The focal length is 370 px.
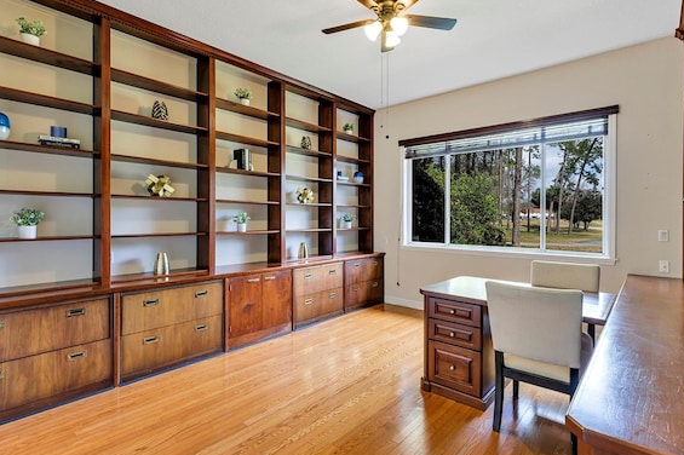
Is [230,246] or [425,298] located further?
[230,246]

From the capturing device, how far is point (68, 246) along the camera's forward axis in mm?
2957

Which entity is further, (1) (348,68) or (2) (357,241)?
(2) (357,241)

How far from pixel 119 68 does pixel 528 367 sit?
12.5 feet

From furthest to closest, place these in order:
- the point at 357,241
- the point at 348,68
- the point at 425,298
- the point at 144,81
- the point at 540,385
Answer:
the point at 357,241 → the point at 348,68 → the point at 144,81 → the point at 425,298 → the point at 540,385

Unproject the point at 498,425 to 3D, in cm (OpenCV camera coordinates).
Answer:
(94, 119, 223)

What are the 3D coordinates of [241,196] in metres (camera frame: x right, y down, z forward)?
(-1.15, -0.36, 4.23)

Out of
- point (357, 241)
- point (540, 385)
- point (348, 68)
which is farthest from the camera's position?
point (357, 241)

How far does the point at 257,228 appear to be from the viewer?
4.42 metres

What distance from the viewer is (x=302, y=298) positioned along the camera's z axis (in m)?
4.29

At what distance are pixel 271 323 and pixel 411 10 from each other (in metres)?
3.23

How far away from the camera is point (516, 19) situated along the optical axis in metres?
2.91

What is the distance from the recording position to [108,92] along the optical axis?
2851 millimetres

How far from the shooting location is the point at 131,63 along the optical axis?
10.7 ft

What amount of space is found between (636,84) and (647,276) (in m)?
1.81

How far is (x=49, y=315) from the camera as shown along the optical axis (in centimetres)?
251

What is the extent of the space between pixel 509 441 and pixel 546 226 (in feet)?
8.82

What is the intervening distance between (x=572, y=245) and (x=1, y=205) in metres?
5.12

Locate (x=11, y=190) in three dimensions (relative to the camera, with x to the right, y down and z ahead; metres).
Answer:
(-2.22, -0.25, 2.49)

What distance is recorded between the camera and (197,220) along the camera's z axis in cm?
375

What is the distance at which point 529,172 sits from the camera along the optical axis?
4.25 m

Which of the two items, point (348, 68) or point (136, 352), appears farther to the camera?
point (348, 68)

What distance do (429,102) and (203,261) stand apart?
350 cm
